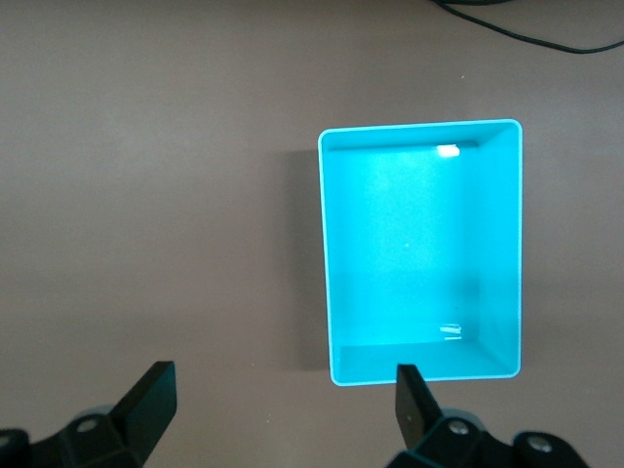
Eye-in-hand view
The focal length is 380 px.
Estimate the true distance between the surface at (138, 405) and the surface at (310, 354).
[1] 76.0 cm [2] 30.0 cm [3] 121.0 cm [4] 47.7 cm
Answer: 4
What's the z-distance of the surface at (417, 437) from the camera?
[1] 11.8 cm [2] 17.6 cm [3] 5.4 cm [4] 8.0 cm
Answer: 1
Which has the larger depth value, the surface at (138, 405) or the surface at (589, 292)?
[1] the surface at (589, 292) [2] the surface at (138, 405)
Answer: 1
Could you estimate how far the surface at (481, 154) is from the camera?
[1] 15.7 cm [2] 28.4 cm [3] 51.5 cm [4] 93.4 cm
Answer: 3
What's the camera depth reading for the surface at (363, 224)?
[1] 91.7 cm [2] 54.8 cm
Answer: 2
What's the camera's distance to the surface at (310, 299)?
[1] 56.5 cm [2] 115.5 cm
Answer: 1
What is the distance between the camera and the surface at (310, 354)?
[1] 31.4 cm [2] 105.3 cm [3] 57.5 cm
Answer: 3
